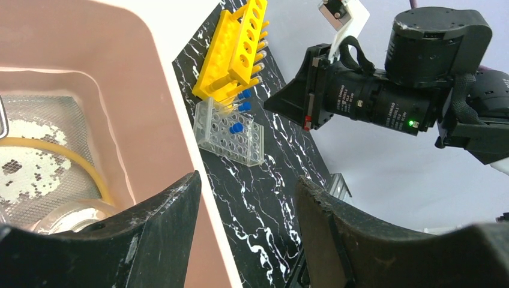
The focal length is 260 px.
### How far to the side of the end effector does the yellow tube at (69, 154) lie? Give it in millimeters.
left by 176

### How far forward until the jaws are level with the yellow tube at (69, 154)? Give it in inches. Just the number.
2.9

